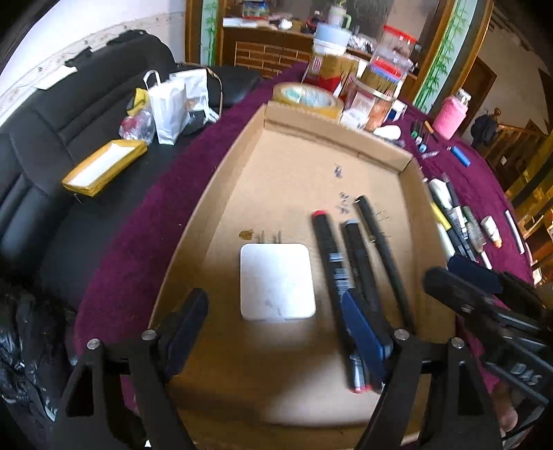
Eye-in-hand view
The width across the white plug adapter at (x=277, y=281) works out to 1.8 inches.
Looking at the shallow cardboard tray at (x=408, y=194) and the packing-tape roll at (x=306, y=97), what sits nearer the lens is the shallow cardboard tray.
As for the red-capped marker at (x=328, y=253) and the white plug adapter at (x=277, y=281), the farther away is the red-capped marker.
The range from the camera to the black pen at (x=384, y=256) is 6.8 inches.
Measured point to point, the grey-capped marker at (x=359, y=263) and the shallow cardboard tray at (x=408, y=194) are 5.5 inches apart.
